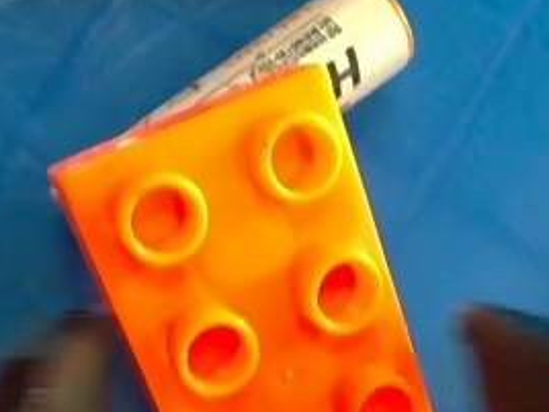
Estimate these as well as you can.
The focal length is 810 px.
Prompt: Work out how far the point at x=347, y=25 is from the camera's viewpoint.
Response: roughly 11.4 centimetres

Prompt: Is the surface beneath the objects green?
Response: No, the surface is blue.

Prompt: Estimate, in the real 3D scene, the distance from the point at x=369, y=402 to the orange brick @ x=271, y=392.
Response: roughly 1.3 centimetres

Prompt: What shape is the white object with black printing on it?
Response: A long cylinder

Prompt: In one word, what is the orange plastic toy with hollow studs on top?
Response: Brick

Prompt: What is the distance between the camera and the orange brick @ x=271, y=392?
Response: roughly 9.3 centimetres

